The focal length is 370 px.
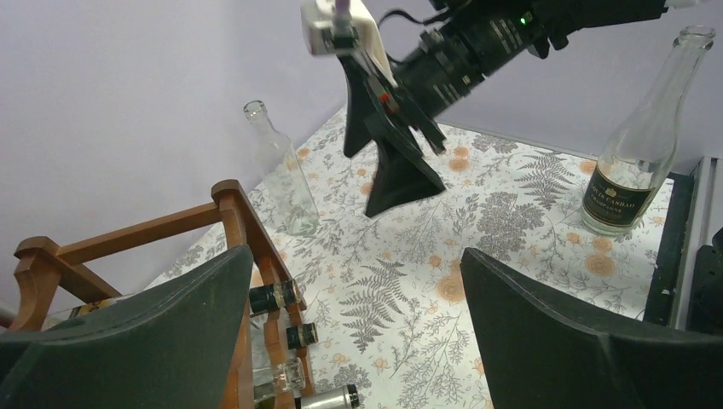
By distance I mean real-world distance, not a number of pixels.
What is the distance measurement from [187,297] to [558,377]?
8.9 centimetres

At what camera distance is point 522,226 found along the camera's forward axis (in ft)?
2.003

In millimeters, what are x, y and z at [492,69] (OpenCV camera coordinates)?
(102, -110, 288)

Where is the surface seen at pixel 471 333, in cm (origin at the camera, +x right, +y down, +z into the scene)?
(15.0, 17.3, 50.3)

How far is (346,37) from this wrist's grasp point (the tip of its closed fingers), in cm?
16.4

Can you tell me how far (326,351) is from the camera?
520mm

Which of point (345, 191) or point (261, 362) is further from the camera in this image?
point (345, 191)

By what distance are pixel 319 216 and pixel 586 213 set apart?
453 mm

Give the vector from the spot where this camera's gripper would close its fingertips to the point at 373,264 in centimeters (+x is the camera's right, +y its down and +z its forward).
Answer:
(2.0, 7.4, 45.9)

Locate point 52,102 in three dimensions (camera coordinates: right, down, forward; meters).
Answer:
(-0.400, -0.136, 0.466)

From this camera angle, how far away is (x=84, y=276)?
402 mm

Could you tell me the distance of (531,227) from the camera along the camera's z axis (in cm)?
60.4

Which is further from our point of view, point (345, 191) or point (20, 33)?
point (345, 191)

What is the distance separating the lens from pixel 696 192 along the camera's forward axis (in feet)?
1.950

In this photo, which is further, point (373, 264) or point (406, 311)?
point (373, 264)

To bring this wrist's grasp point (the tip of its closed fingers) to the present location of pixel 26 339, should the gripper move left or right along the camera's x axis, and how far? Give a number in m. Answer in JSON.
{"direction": "left", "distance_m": 0.044}

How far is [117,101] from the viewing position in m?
0.527

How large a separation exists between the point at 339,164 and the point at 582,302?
72.5 centimetres

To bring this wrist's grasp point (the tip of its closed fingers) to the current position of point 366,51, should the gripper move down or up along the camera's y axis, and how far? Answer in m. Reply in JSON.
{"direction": "up", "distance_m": 0.131}

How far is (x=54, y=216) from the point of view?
1.664 ft

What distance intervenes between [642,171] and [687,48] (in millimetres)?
151

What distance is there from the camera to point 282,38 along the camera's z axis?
0.735 metres

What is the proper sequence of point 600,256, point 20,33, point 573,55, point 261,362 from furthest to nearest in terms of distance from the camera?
point 573,55 > point 600,256 > point 20,33 > point 261,362

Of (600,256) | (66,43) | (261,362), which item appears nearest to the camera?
(261,362)

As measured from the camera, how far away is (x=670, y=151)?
1.480 feet

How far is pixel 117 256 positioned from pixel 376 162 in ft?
1.653

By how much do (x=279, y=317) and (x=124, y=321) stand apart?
353mm
